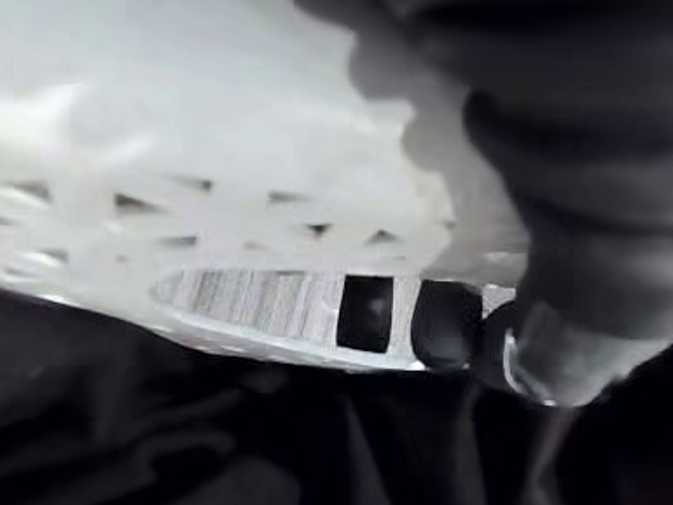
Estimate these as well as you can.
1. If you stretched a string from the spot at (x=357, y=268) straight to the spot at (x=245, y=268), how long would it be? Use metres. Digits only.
0.018
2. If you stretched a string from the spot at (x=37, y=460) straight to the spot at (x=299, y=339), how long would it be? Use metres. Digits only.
0.056
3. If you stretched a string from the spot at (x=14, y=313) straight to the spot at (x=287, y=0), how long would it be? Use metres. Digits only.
0.083
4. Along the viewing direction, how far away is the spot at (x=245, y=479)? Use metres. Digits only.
0.115
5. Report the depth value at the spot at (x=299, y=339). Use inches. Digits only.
4.5
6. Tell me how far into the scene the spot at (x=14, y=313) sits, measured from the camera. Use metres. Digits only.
0.103
